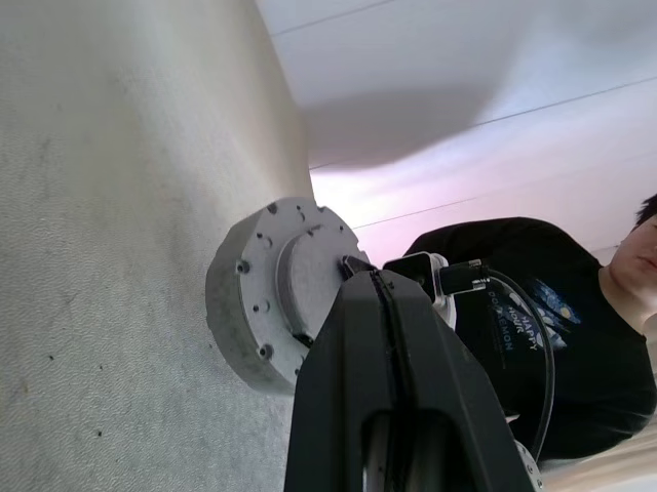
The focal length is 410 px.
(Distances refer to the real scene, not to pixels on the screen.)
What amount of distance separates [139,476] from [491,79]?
0.845 m

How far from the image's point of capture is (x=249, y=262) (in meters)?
0.150

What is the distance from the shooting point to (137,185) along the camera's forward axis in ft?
0.630

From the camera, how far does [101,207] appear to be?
16.3cm

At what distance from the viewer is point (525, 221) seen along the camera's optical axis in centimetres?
80.5

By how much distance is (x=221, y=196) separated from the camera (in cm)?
29.4

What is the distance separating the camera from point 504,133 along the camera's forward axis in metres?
0.847

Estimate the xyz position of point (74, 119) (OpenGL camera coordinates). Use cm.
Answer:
(-10.4, 5.3, -16.3)

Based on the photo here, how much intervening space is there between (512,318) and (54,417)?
29.66 inches

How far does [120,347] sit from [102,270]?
30 mm

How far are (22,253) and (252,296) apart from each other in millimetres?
71

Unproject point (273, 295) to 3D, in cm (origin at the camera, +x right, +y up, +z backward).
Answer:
(-2.1, -1.8, -15.3)

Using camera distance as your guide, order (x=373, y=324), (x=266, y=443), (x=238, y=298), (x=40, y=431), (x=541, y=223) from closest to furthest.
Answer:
(x=373, y=324) < (x=40, y=431) < (x=238, y=298) < (x=266, y=443) < (x=541, y=223)

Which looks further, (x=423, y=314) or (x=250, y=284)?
(x=250, y=284)

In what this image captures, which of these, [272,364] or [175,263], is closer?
[272,364]

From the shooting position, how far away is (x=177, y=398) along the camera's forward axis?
16.9 cm

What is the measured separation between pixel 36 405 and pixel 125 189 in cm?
10.3

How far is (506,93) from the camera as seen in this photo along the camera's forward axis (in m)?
0.792

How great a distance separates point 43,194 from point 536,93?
88.1 centimetres

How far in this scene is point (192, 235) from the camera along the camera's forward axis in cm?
22.8

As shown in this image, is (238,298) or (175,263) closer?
(238,298)

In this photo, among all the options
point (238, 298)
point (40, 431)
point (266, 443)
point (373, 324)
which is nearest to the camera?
point (373, 324)

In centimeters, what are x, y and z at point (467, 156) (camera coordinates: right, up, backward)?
(30.6, 20.3, -88.4)
